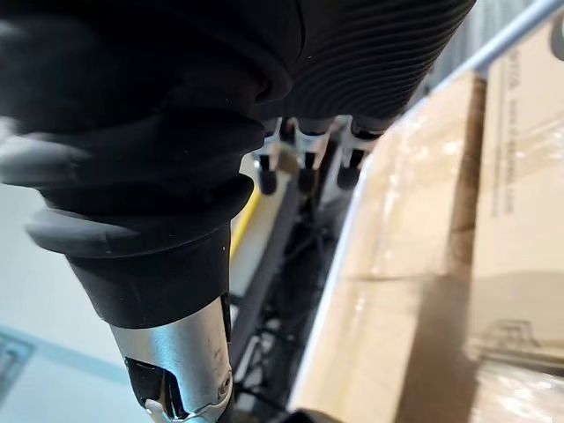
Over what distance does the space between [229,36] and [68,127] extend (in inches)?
1.28

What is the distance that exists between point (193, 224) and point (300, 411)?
0.17 metres

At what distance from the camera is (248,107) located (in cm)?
6.1

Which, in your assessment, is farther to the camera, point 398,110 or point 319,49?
point 398,110

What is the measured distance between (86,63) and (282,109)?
0.06m

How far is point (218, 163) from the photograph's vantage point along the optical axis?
2.37 inches

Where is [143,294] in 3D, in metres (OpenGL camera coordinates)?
(-0.035, -0.019, -0.072)

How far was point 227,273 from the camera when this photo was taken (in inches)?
3.41

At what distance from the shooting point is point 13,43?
0.127ft

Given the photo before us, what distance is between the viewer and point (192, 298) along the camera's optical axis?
0.08 metres

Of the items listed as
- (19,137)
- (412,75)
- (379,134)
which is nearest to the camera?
(19,137)

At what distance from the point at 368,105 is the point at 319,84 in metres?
0.02

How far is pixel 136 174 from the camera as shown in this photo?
51mm

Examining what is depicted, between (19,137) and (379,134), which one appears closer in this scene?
(19,137)

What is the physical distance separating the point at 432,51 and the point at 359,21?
24mm

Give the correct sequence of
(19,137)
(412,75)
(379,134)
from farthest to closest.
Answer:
(379,134) → (412,75) → (19,137)

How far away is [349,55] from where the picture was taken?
0.213ft

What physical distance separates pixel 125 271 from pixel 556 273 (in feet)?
0.59

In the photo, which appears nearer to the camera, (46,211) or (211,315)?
(46,211)

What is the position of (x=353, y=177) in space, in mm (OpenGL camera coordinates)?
(44, 25, -149)

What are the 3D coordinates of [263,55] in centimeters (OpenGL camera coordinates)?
(-0.2, 3.2, -5.1)

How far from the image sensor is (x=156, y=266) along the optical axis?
0.07m

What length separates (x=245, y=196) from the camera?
7.3cm
